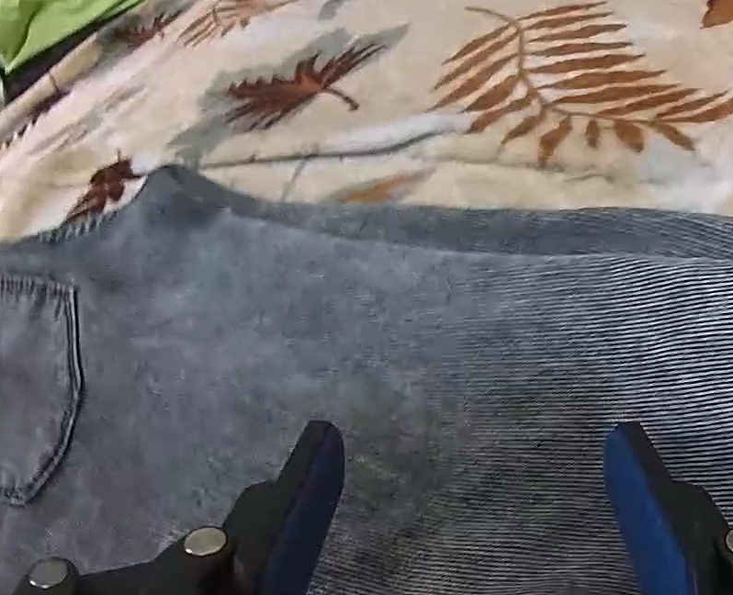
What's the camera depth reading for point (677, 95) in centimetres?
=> 20.2
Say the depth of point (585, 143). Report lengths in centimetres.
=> 19.7
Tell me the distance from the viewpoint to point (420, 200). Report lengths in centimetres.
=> 21.9
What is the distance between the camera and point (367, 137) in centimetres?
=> 24.8
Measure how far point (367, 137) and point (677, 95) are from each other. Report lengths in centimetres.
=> 13.9
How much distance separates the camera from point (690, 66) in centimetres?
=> 21.1
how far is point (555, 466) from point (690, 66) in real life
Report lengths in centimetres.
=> 19.8
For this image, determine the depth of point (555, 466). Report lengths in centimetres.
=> 12.8
